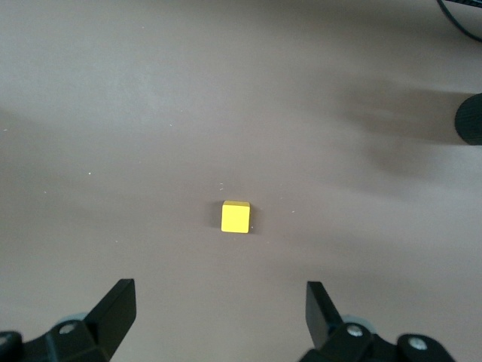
What's the grasp width for the yellow block at (x=235, y=219), in inches? Format: JSON
Answer: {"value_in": 1.9}
camera to the yellow block at (x=235, y=219) distance pls
[inches] Format: JSON
Answer: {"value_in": 21.0}
